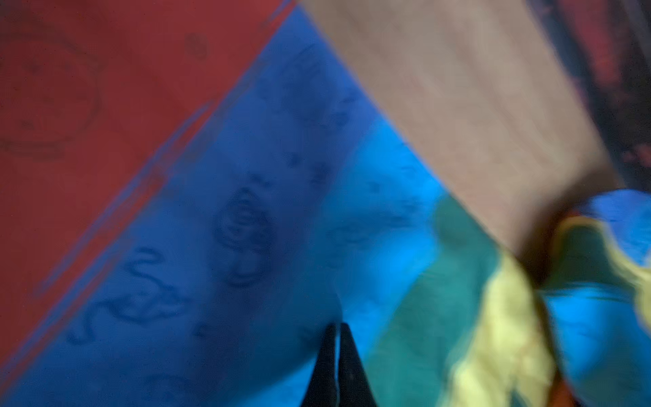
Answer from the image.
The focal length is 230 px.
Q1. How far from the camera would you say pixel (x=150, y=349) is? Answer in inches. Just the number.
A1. 3

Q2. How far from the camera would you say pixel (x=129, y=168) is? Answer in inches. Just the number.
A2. 3

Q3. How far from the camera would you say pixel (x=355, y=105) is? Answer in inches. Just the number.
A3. 4

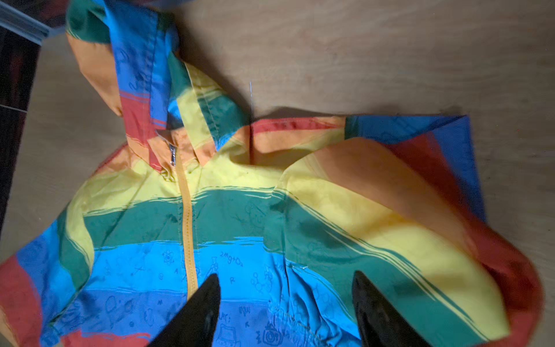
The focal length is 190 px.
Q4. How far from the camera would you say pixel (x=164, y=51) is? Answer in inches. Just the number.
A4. 10

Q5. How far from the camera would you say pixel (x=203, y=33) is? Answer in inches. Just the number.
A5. 11

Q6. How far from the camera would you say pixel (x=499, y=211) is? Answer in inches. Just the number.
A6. 6

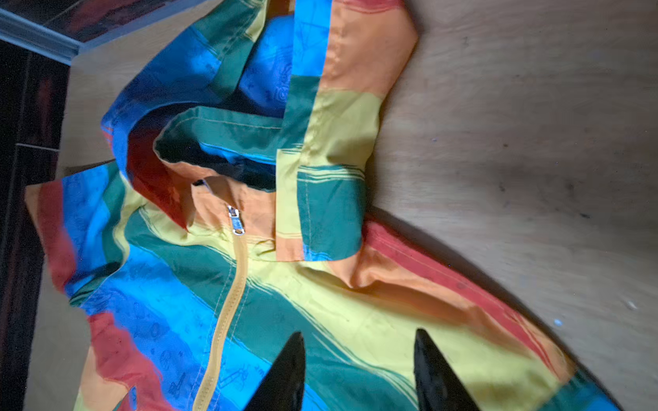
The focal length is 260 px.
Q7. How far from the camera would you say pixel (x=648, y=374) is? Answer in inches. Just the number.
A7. 4

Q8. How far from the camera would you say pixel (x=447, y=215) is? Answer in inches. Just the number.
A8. 6

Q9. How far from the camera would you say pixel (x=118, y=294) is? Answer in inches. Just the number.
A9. 14

